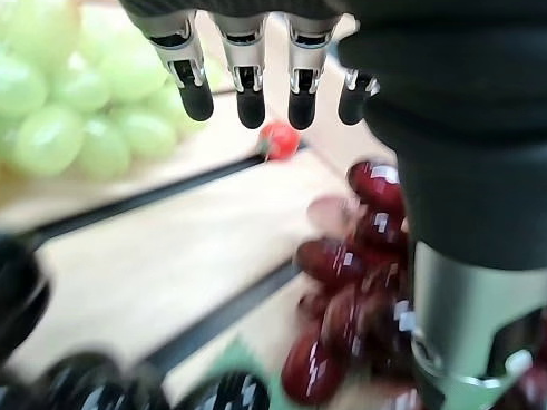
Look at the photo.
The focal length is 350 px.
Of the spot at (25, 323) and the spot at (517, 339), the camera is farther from the spot at (25, 323).
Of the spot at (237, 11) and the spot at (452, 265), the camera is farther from the spot at (237, 11).
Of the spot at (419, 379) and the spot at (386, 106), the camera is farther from the spot at (419, 379).
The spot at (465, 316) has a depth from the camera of 72 mm.
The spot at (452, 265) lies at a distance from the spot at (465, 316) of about 14 mm.
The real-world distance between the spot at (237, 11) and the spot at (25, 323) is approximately 116 mm.
